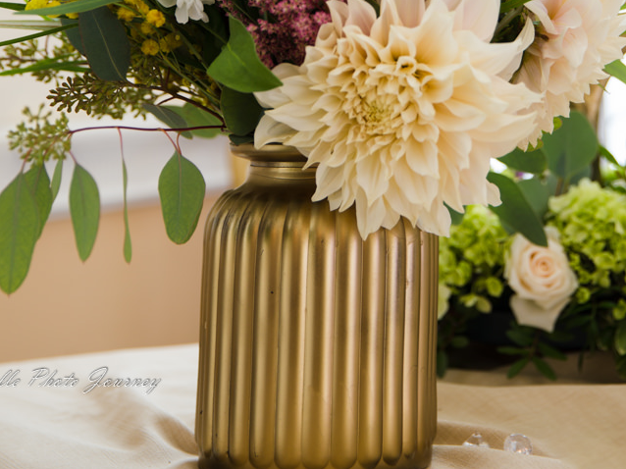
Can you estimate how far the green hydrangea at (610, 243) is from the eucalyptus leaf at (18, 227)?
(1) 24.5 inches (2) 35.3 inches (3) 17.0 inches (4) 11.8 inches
(1) 24.5 inches
